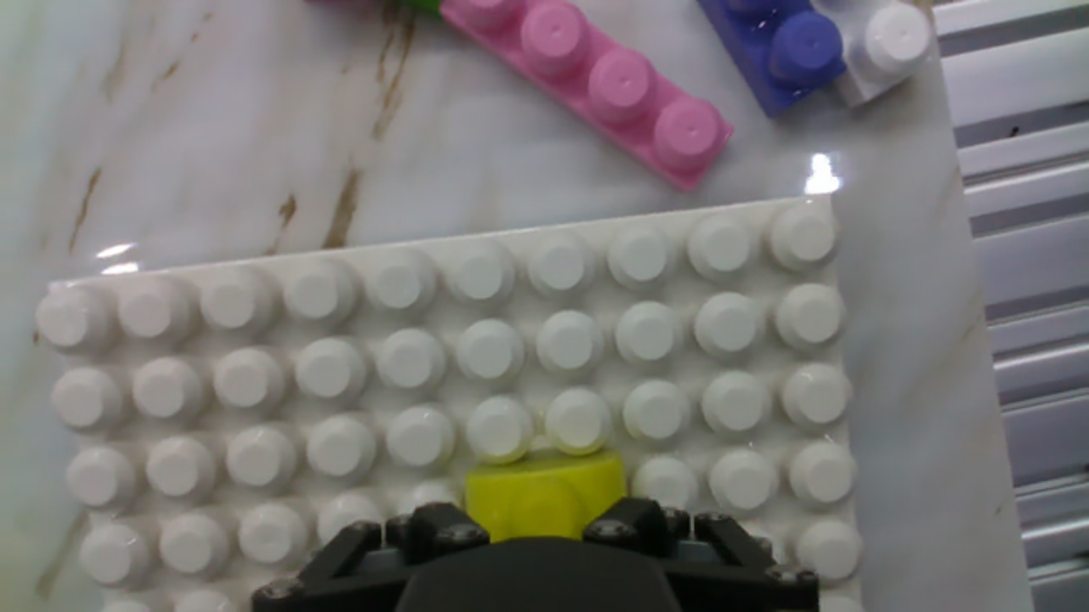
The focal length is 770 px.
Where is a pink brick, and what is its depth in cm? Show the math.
Pixel: (599, 77)
Edge pixels: (563, 103), (610, 38)
Apparent size = sqrt((610 - 563)**2 + (103 - 38)**2) = 80 px
Real size ~ 3.1 cm
Distance from the camera = focal length * real size / apparent size = 770 * 3.1 / 80 = 29.8 cm
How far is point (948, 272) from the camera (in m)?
0.34
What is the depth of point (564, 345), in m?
0.30
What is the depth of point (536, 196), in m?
0.34
